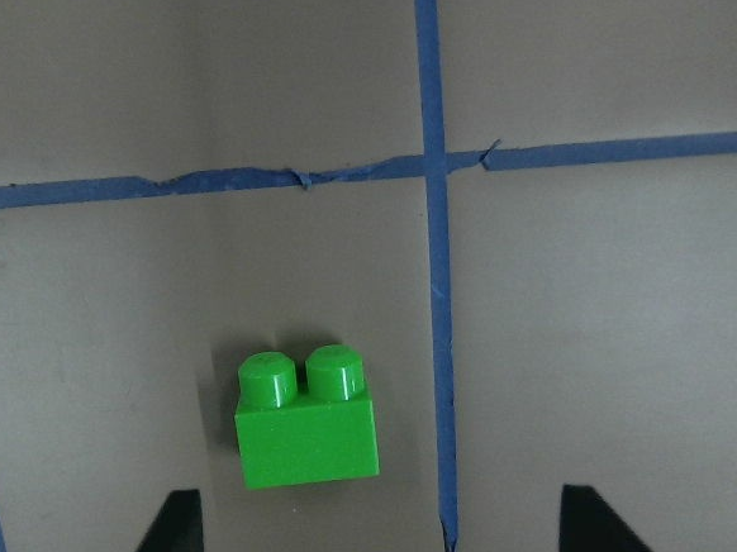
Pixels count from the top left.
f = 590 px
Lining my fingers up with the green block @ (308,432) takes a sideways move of 0.024 meters left.
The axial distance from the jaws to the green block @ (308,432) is 0.104 meters.
